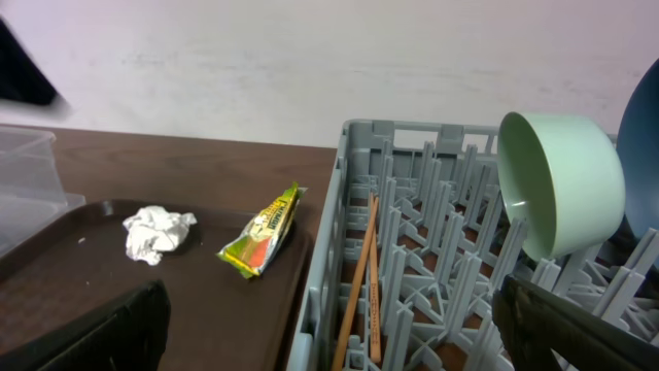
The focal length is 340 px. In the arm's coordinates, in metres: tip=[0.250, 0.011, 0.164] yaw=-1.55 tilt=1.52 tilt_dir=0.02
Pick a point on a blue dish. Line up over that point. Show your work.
Blue dish: pixel (639, 127)
Spot straight below the gripper: below the picture
Offset right in the picture ≈ 0.277 m
Offset up in the picture ≈ 0.220 m
Picture right, in the arm's axes = (cos(yaw), sin(yaw)) = (cos(-1.55), sin(-1.55)) = (0.021, -1.000)
Picture up, in the arm's axes = (-sin(yaw), cos(yaw)) = (1.000, 0.021)
Move = offset right × picture right + offset up × picture up = 0.277 × (0.021, -1.000) + 0.220 × (1.000, 0.021) = (0.226, -0.272) m
Target = tip + move = (0.250, 0.011) + (0.226, -0.272) = (0.476, -0.261) m
Length of the move = √(0.226² + (-0.272)²) = 0.354 m
Lined up to begin with (within 0.02 m)? 0.354 ≥ 0.02, so no
